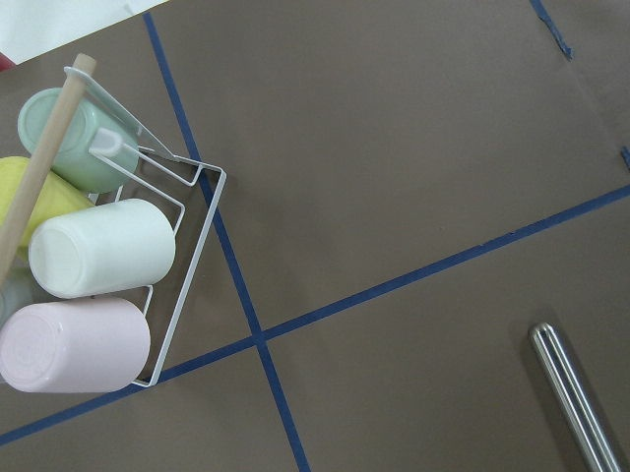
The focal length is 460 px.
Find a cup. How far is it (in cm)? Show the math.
Pixel: (86, 344)
Opposite edges: (73, 300), (76, 391)
Size in the image = sqrt((76 - 73)^2 + (391 - 300)^2) = 91 px
Physical size ≈ 6.4 cm
Distance = focal length * physical size / size in the image = 460 * 6.4 / 91 = 32.4 cm
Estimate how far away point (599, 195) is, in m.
0.442
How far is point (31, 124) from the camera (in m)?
0.338
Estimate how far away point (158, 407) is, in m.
0.441
